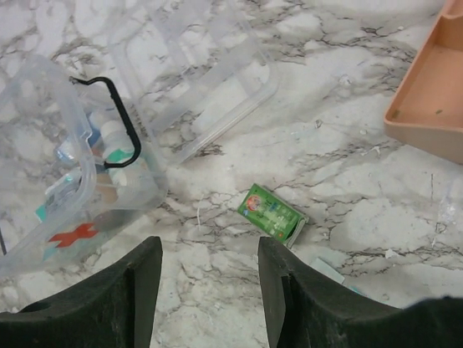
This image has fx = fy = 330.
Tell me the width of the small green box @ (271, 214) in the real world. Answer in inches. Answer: around 1.3 in
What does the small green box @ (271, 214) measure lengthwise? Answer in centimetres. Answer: around 6.1 cm
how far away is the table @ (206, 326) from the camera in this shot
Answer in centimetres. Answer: around 35.6 cm
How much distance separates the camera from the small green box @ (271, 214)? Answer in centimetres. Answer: around 30.6 cm
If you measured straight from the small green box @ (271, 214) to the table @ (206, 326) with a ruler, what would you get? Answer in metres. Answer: around 0.147 m
